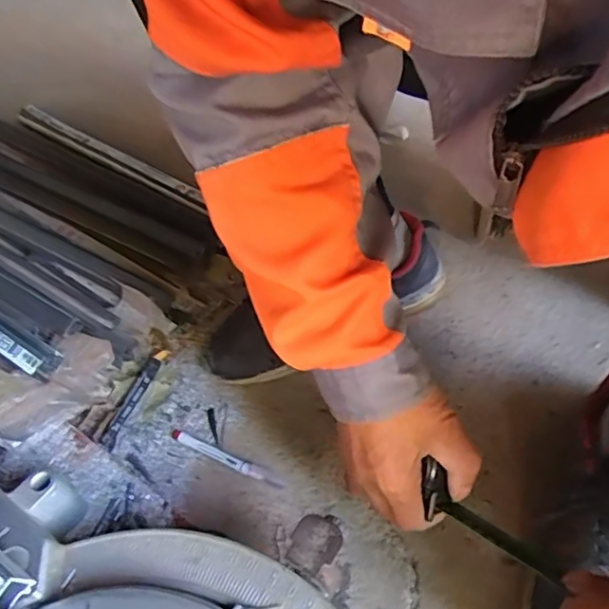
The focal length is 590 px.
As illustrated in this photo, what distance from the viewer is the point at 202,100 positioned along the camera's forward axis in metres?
0.332

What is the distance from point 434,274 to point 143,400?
0.347 metres

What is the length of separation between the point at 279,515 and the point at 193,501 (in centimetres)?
8.2

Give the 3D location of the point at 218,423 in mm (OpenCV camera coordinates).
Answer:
(-88, 122, 598)

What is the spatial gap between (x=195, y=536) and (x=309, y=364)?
0.508 feet

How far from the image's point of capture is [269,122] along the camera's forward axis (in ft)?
1.105

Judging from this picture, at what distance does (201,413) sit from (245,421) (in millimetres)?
49

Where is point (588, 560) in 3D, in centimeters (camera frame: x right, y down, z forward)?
(20.0, 18.0, 41.3)

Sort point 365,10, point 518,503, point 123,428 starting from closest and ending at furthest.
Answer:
point 365,10 < point 518,503 < point 123,428

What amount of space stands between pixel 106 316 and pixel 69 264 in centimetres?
13.6

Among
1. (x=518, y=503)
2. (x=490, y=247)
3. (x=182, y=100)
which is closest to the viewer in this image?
(x=182, y=100)

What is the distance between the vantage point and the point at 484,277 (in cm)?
71.2

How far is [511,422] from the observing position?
1.857 ft

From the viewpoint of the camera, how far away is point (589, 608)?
31.9 cm

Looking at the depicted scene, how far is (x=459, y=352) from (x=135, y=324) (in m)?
0.369

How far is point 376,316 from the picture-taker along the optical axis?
38.7 centimetres

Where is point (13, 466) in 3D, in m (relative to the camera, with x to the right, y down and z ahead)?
(-0.269, 0.150, 0.541)

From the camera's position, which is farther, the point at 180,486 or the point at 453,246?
the point at 453,246

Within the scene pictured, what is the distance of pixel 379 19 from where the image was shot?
251 mm

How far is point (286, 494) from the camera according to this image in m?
0.541

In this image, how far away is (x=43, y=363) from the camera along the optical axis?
1.968 feet

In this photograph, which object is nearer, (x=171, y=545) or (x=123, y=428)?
(x=171, y=545)
